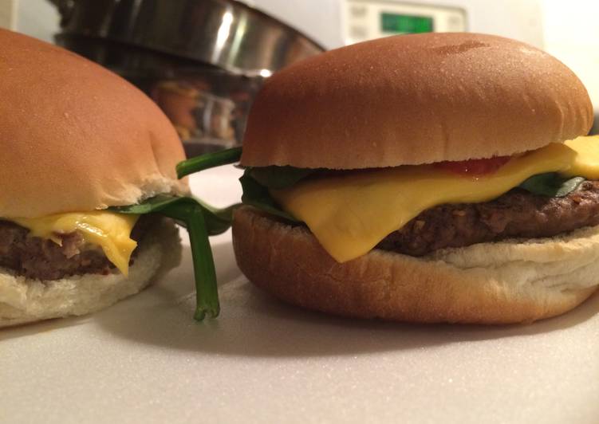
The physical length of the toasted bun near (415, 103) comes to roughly 9 centimeters.
